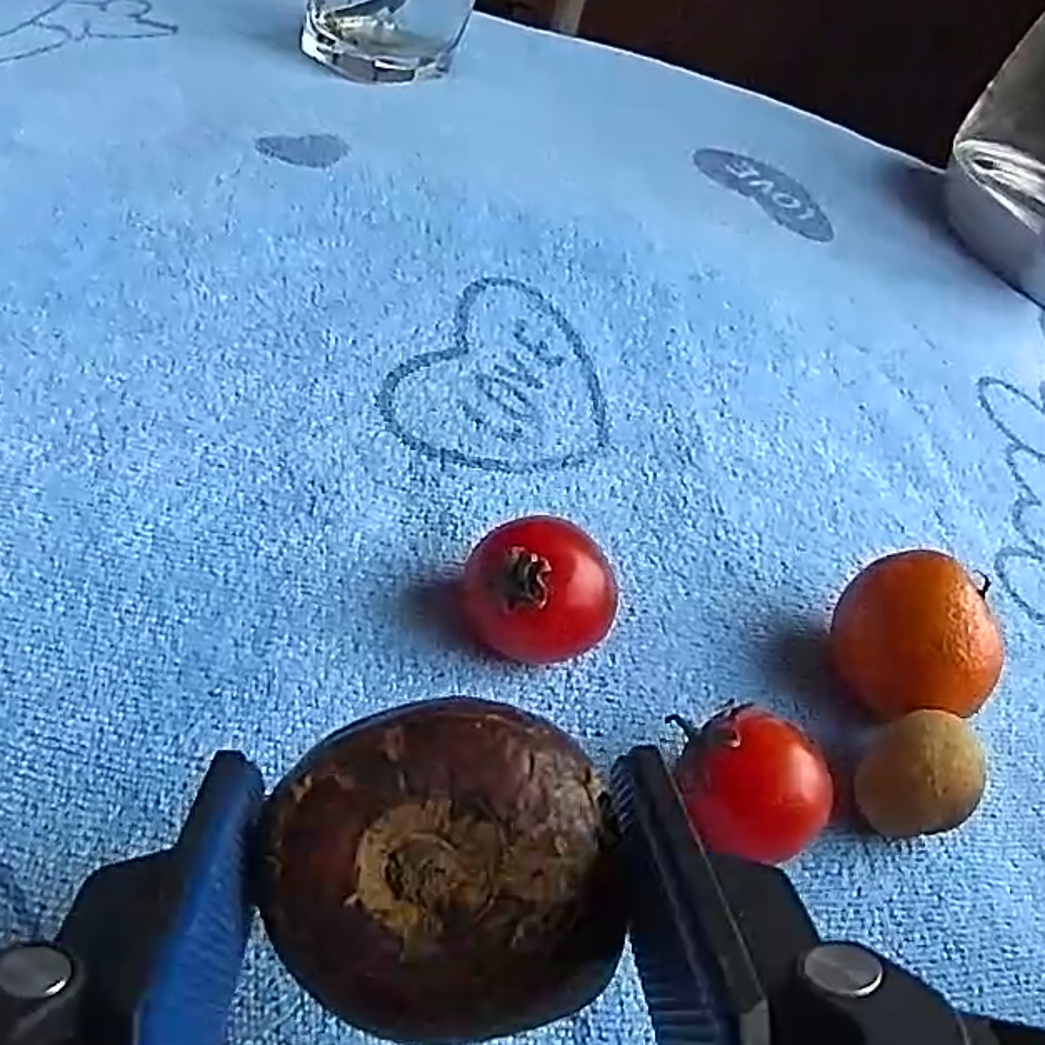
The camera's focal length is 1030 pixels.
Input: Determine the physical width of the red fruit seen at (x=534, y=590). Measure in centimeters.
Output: 2.8
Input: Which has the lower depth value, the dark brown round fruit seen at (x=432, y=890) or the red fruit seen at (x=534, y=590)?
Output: dark brown round fruit
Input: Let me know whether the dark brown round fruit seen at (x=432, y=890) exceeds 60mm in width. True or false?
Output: false
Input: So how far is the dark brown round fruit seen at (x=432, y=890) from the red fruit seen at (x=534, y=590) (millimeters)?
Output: 84
